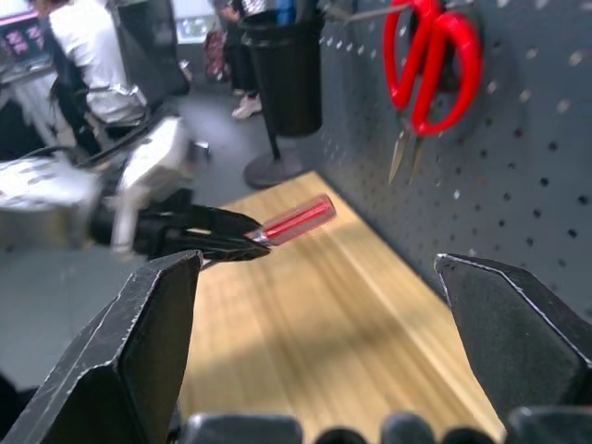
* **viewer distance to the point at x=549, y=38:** 19.9 centimetres
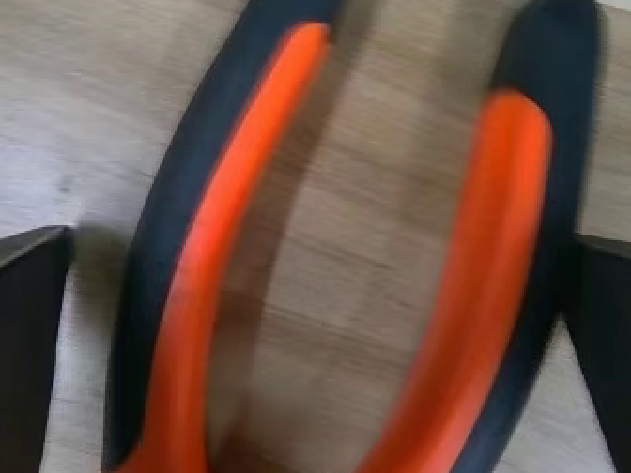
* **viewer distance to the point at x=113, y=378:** 9.1 centimetres
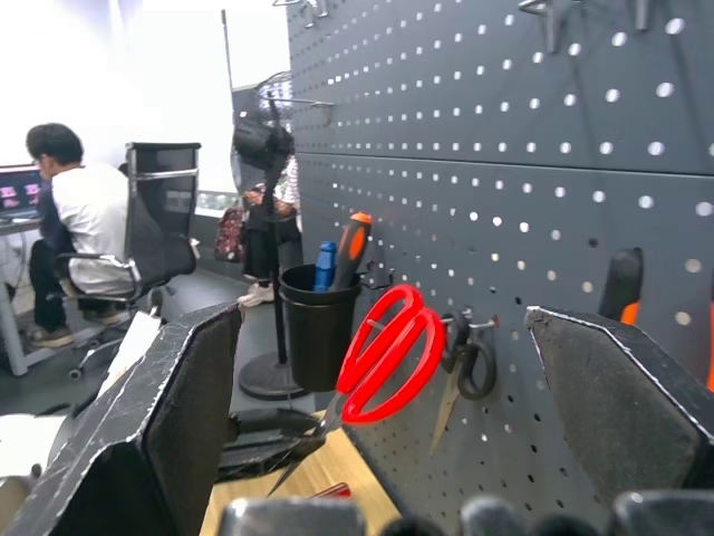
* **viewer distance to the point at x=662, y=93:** 19.1 centimetres
